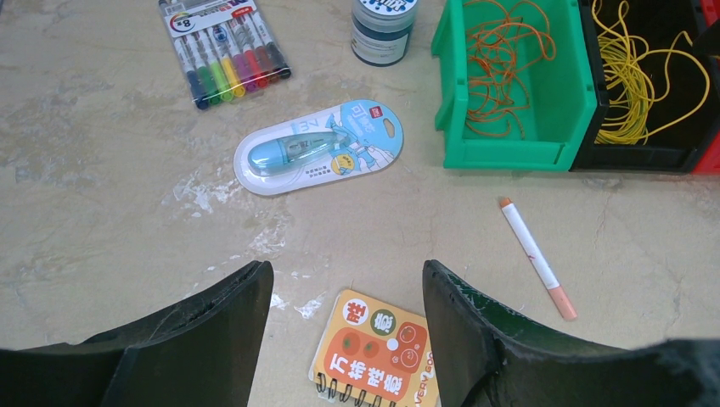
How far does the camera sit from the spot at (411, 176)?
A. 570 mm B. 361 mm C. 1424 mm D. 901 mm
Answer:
B
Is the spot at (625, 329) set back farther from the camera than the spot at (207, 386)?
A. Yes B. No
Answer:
A
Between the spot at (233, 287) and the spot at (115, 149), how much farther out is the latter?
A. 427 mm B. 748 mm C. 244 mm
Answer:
C
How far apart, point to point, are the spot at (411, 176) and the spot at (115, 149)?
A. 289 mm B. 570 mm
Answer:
A
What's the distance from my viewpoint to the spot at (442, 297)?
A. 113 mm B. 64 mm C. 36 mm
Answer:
A
